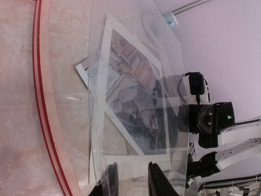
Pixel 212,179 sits 65.5 cm from the camera.
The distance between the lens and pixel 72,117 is 20.8 cm.
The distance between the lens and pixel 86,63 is 25.5 cm.
